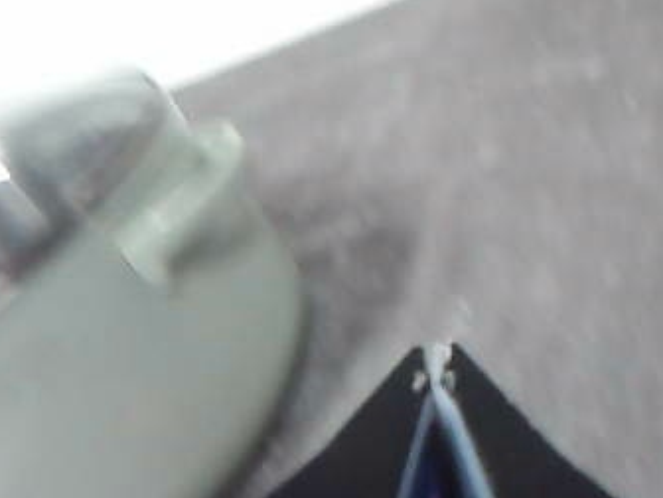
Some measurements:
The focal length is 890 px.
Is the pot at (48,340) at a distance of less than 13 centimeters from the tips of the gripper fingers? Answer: nope
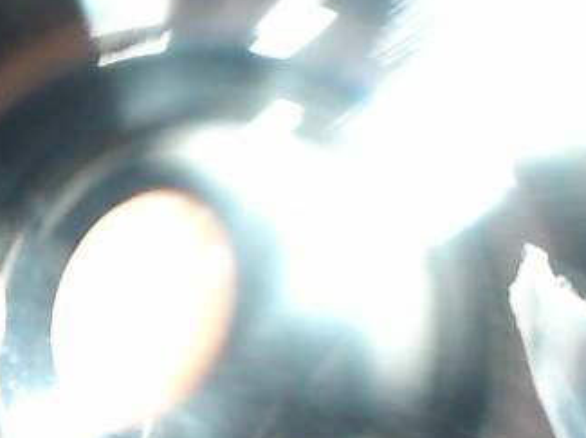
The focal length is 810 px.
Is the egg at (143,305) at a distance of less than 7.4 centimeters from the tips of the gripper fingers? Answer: nope
